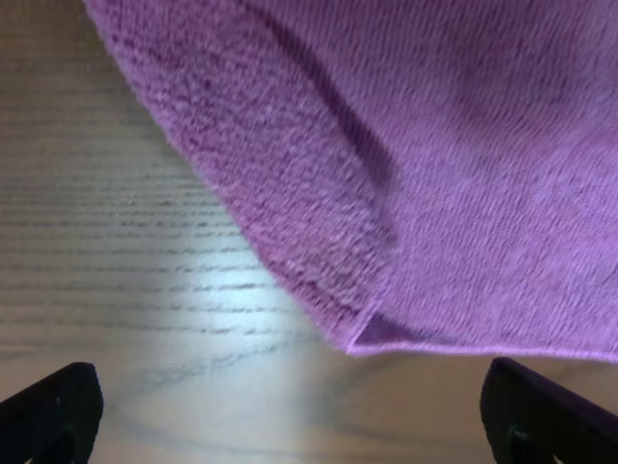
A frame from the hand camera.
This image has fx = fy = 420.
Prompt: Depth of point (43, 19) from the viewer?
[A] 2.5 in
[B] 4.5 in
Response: B

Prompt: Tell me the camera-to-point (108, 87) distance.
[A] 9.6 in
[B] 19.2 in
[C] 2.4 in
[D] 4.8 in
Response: D

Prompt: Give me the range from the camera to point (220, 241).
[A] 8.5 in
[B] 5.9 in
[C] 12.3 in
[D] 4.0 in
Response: B

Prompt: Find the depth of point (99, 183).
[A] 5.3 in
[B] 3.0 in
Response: A

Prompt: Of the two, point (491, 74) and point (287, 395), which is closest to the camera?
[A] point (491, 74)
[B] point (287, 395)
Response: A

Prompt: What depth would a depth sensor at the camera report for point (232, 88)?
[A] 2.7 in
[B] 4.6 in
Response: B

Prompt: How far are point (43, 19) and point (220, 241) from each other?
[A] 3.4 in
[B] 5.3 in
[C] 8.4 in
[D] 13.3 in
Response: A

